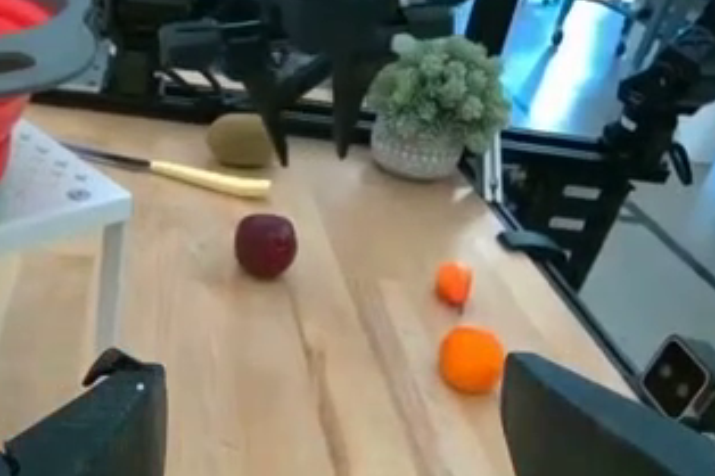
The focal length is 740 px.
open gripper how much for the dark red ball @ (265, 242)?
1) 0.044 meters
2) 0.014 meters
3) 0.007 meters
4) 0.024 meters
1
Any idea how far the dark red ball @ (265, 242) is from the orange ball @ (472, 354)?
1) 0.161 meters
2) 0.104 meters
1
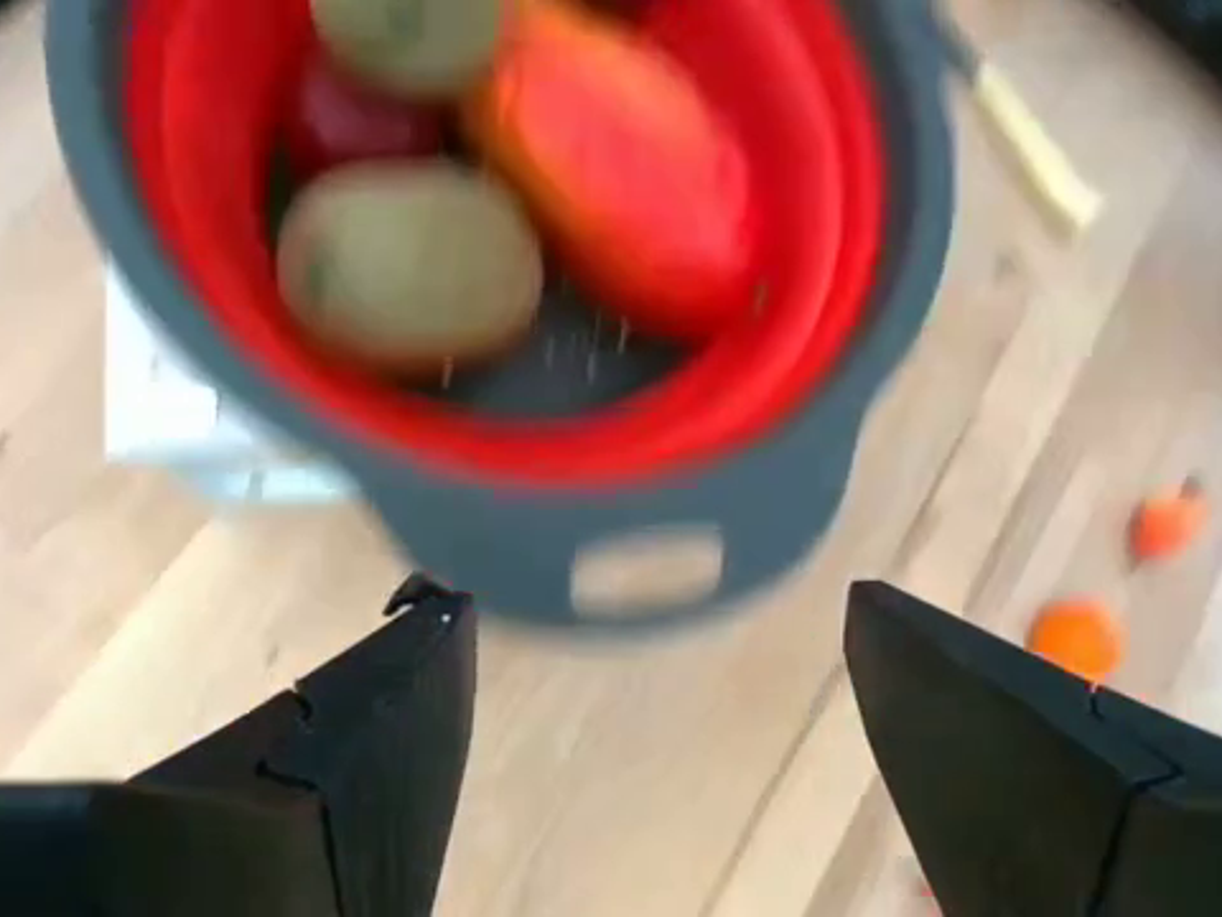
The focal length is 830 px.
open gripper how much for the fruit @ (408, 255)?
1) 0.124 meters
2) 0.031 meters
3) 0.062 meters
3
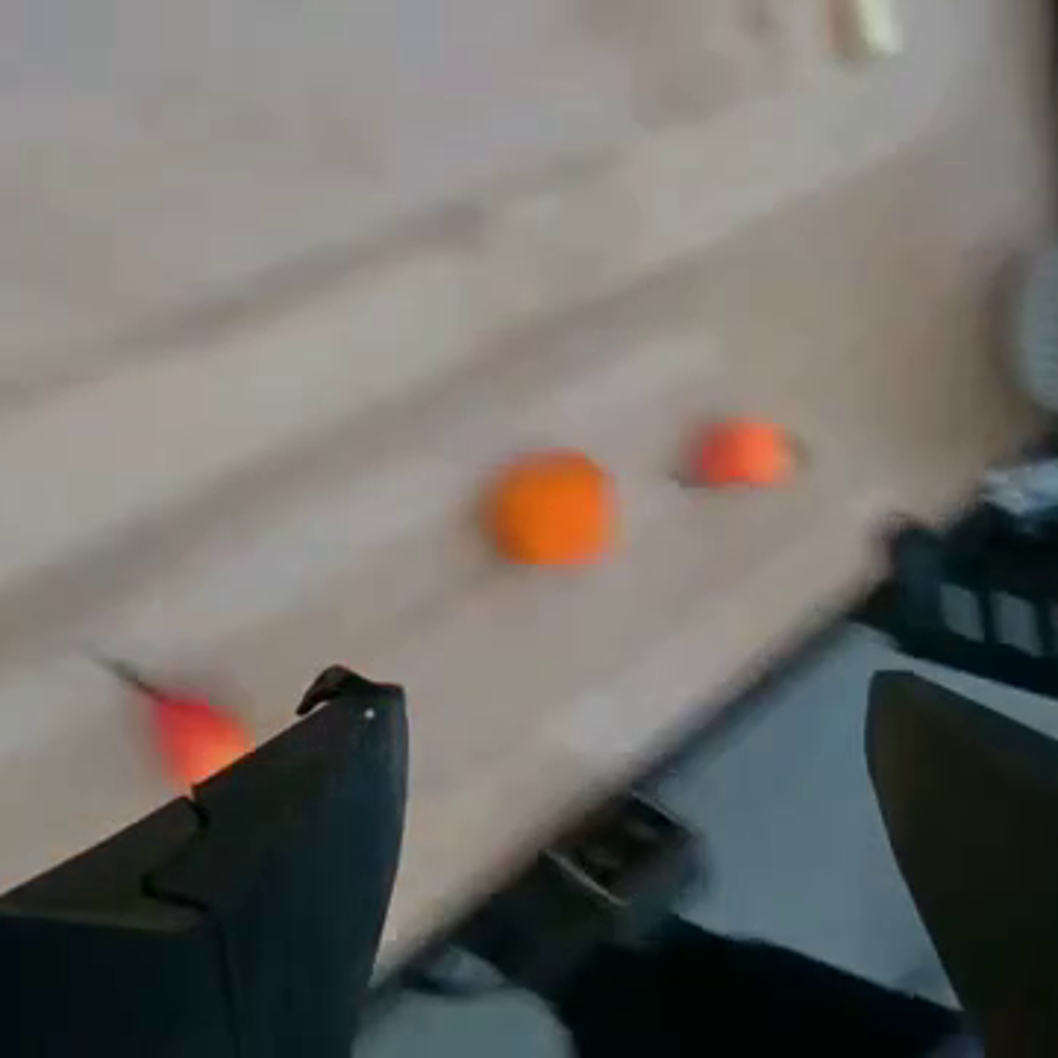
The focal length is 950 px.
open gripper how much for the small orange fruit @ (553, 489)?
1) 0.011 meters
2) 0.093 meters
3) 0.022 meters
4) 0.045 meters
4
